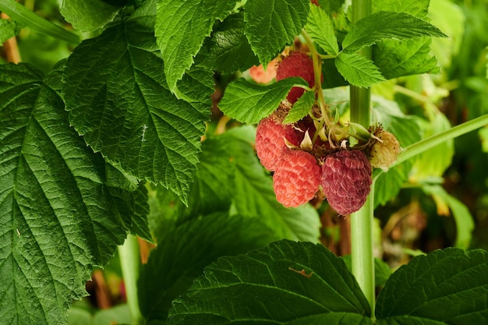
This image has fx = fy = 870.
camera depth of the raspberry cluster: 31 centimetres
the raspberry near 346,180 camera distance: 29 centimetres
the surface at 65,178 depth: 31 centimetres
